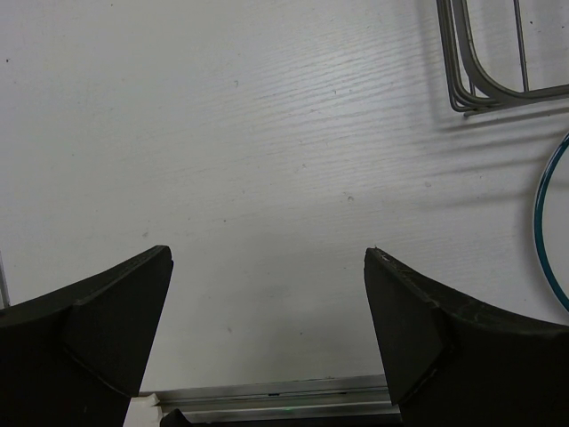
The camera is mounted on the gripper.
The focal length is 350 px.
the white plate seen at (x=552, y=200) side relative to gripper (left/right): right
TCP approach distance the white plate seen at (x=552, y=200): 7.0 cm
